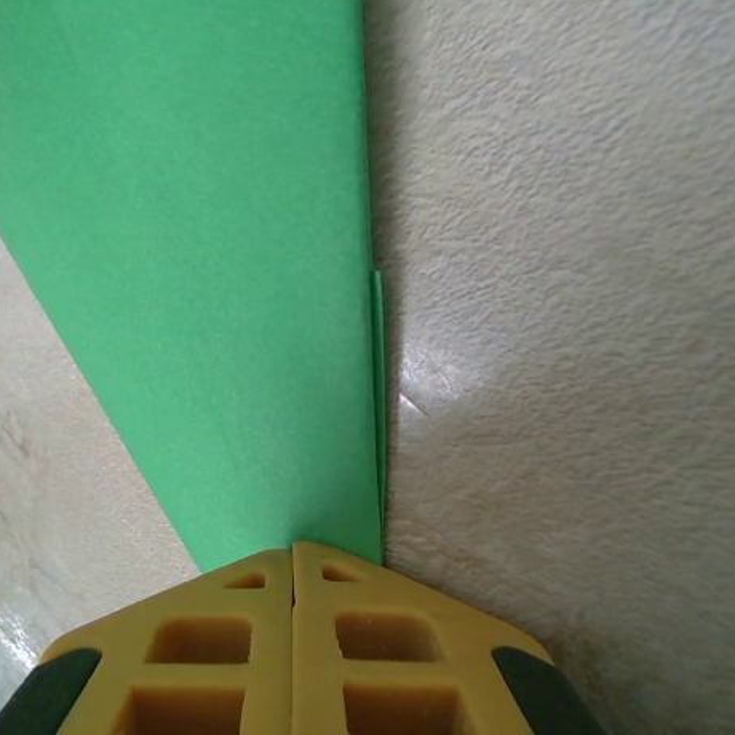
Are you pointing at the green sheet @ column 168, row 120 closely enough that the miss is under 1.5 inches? no
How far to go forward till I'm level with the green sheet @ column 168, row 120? That'd be 1.8 centimetres.
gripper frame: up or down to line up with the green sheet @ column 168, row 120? It's up in the gripper's frame.
